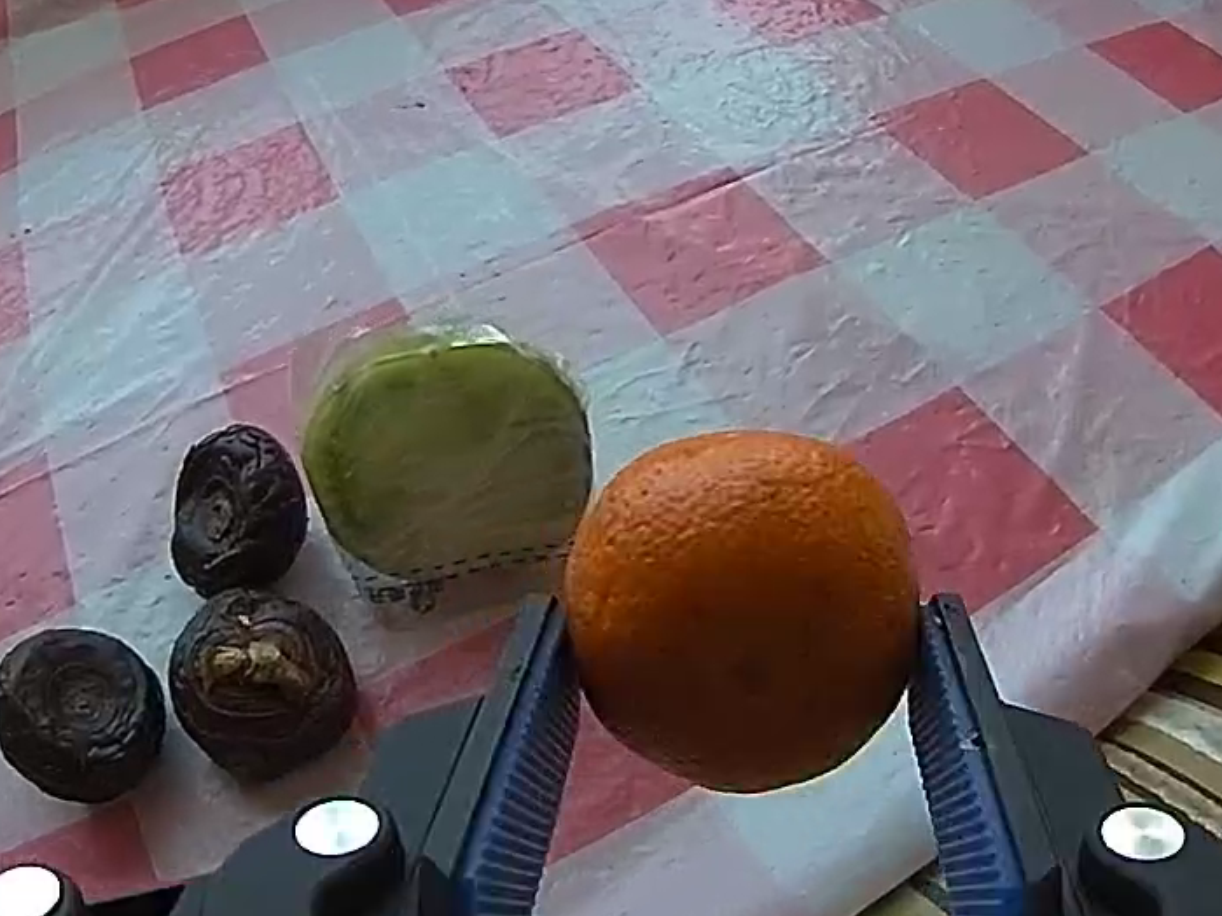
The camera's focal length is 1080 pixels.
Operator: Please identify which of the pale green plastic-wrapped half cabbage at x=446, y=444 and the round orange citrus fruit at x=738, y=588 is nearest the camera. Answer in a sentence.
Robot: Of the pale green plastic-wrapped half cabbage at x=446, y=444 and the round orange citrus fruit at x=738, y=588, the shallower in depth is the round orange citrus fruit.
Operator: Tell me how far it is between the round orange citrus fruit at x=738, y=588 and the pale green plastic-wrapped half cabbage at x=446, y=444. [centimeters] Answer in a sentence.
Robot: The distance of the round orange citrus fruit at x=738, y=588 from the pale green plastic-wrapped half cabbage at x=446, y=444 is about 12.1 cm.
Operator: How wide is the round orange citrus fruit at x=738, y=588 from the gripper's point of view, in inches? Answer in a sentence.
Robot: To grasp the round orange citrus fruit at x=738, y=588, the gripper must open about 1.5 in.
